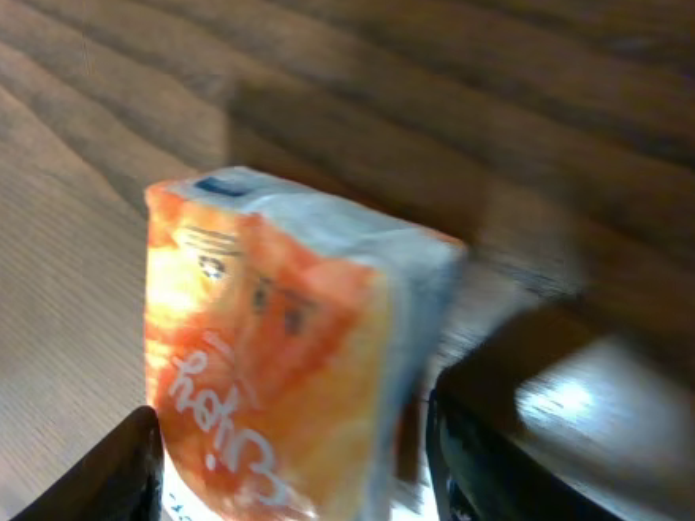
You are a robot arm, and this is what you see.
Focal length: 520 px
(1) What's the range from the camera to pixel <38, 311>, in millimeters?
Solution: Around 171 mm
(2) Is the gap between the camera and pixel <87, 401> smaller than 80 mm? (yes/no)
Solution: No
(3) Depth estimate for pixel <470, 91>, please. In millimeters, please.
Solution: Around 79 mm
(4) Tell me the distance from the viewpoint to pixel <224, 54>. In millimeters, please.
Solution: Around 99 mm
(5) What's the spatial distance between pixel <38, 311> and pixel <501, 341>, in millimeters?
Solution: Around 158 mm
